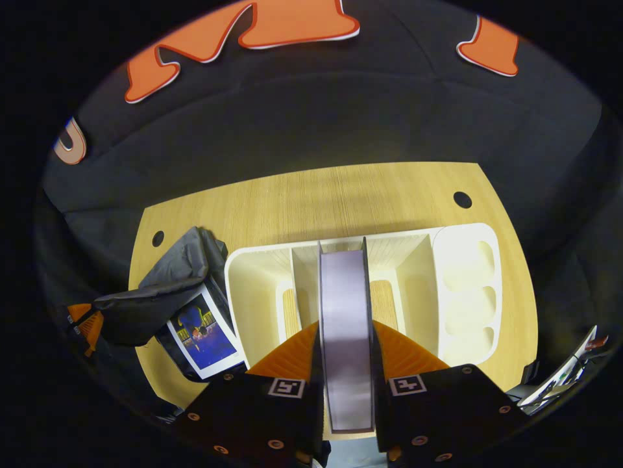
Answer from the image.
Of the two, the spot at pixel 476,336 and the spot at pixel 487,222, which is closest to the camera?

the spot at pixel 476,336

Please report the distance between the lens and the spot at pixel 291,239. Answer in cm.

about 43.9 cm

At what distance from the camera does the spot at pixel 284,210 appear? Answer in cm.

about 47.5 cm

